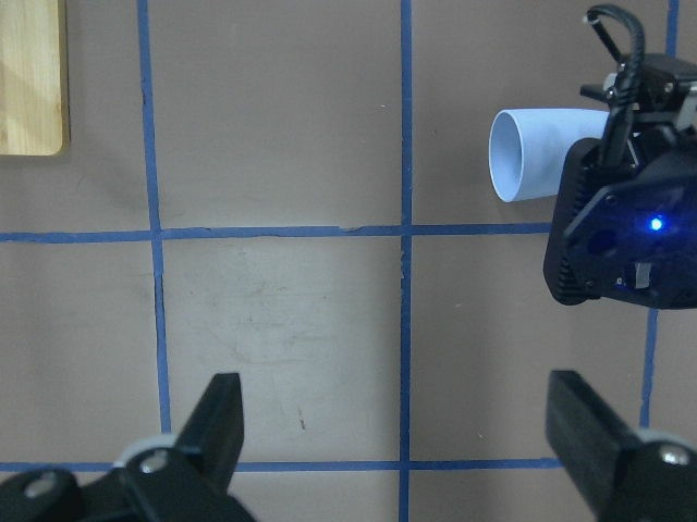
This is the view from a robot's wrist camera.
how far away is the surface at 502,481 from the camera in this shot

around 501 mm

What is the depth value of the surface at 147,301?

around 468 mm

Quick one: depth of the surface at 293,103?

around 448 mm

